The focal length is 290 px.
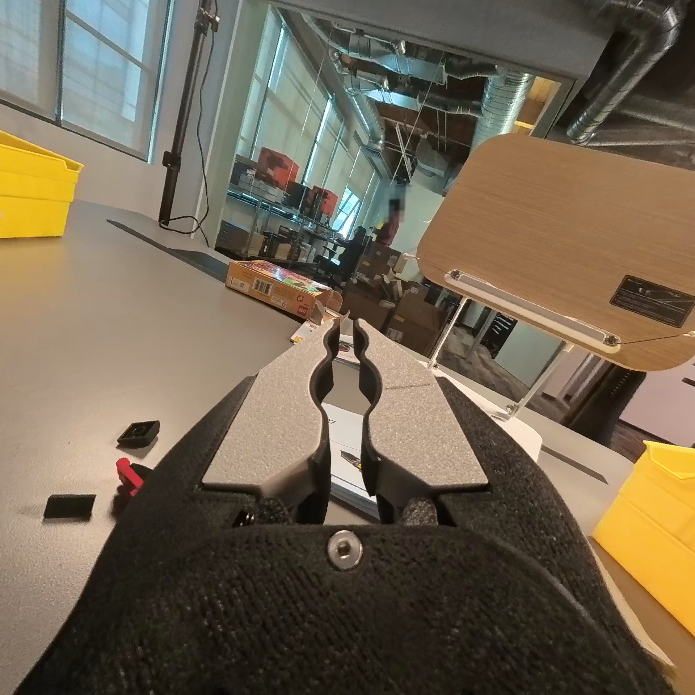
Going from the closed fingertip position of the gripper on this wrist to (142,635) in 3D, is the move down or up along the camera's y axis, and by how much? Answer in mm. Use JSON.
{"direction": "down", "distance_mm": 54}

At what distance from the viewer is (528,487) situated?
6.4cm

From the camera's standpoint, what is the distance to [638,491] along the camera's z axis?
242 mm

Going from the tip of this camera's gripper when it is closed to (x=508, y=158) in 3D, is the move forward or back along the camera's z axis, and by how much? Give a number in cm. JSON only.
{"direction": "forward", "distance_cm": 25.8}

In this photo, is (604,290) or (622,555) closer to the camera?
(622,555)

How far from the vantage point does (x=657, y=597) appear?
0.225 metres

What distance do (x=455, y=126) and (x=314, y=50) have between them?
2434 millimetres

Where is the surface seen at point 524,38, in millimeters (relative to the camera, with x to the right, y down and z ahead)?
(1261, -2207, 2080)

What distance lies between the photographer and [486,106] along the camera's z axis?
3.460 m

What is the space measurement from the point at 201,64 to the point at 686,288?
390.8 cm

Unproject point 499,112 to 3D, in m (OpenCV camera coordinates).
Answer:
(1.809, -2.790, 3.466)

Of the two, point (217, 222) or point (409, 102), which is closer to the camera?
point (217, 222)

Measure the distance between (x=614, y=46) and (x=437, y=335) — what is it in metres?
2.459

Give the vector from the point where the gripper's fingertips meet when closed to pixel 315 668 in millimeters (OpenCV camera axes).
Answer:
(-4, 56, -115)

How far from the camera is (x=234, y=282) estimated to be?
498 mm

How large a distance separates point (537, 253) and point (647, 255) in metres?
0.111

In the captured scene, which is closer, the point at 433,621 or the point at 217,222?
the point at 433,621

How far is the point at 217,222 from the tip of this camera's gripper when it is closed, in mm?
3849

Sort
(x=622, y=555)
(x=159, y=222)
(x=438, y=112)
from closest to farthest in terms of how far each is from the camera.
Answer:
(x=622, y=555) → (x=159, y=222) → (x=438, y=112)

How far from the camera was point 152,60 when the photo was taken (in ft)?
8.379

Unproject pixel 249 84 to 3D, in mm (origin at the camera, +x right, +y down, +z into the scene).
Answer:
(-996, -2680, 2976)

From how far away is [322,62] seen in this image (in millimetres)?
4206

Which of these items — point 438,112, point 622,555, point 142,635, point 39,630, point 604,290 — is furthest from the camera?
point 438,112

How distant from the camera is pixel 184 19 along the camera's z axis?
2.568 m

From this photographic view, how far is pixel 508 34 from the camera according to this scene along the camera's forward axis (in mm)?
2103

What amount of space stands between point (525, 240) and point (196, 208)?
3.492 meters

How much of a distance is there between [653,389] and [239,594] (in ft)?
17.235
